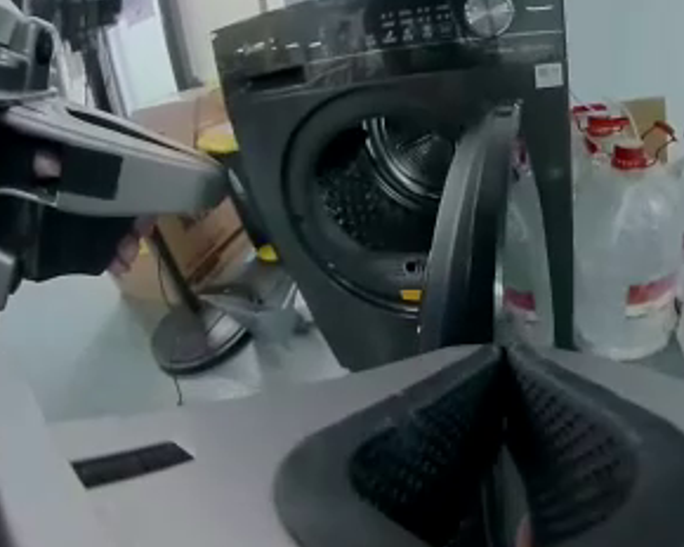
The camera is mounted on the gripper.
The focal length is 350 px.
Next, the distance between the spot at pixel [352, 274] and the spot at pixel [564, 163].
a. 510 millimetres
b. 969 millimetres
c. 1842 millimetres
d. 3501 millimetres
a. 510 millimetres
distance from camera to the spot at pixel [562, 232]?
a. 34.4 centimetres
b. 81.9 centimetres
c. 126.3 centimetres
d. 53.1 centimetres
d. 53.1 centimetres
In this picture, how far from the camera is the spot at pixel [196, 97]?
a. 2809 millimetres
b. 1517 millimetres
b. 1517 millimetres
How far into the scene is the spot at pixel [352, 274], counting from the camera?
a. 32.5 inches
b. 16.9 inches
a. 32.5 inches
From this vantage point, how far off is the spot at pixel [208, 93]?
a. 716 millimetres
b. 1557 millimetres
b. 1557 millimetres
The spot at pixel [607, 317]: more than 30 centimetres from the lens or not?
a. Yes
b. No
a. Yes
